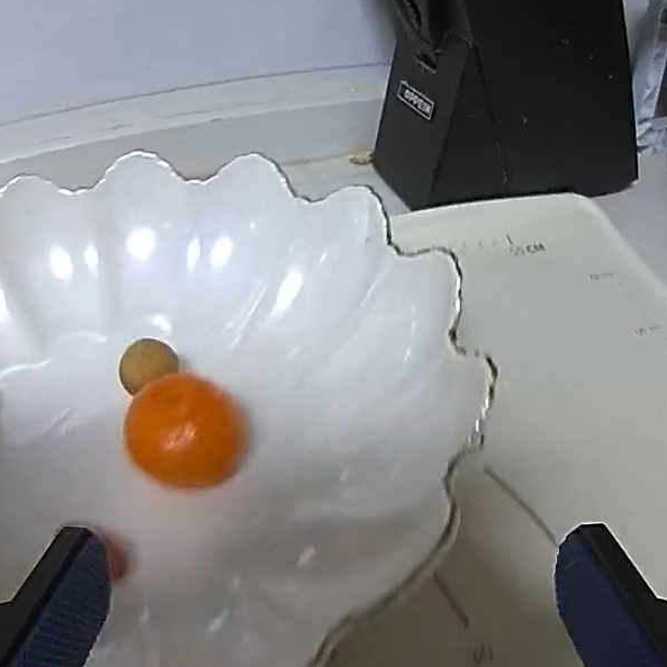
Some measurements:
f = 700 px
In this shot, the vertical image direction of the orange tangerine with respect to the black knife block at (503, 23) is down.
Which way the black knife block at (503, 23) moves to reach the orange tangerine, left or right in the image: left.
